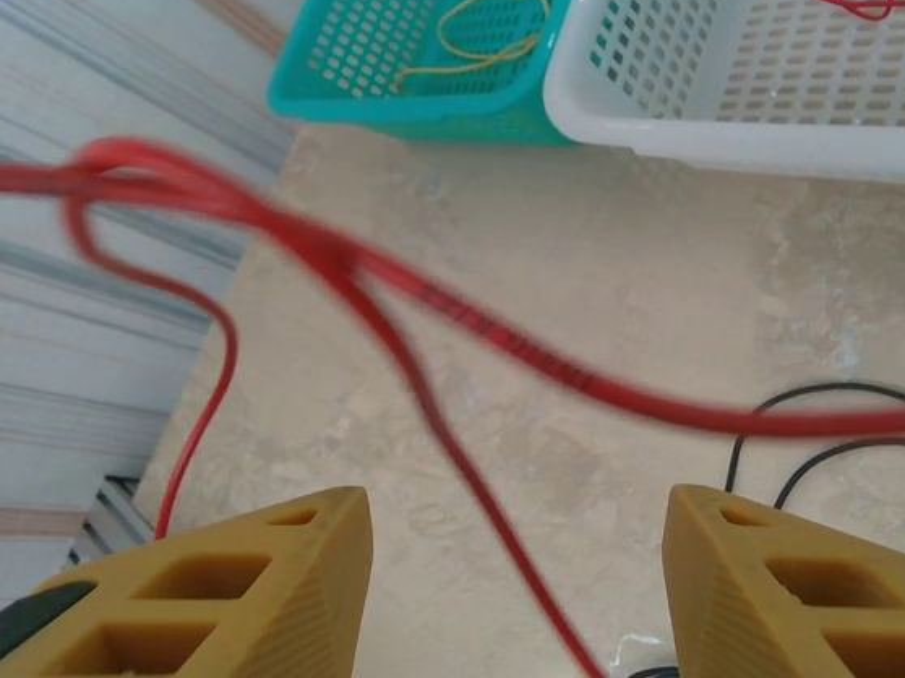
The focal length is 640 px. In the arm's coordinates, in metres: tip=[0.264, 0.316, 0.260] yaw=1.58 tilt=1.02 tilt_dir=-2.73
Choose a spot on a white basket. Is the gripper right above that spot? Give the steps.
White basket: pixel (698, 54)
Spot straight below the gripper: (825, 560)
Offset right in the image ≈ -0.013 m
Offset up in the image ≈ 0.276 m
Image right, in the arm's axes = (cos(yaw), sin(yaw)) = (cos(1.58), sin(1.58)) = (-0.009, 1.000)
Image up, in the arm's axes = (-sin(yaw), cos(yaw)) = (-1.000, -0.009)
Move = offset right * image right + offset up * image up = -0.013 * (-0.009, 1.000) + 0.276 * (-1.000, -0.009) = (-0.276, -0.015) m
Goal = tip + move = (0.264, 0.316) + (-0.276, -0.015) = (-0.012, 0.301) m
Length of the move = sqrt((-0.276)^2 + (-0.015)^2) = 0.276 m
Lined up (within 0.02 m)? 0.276 >= 0.02, so no
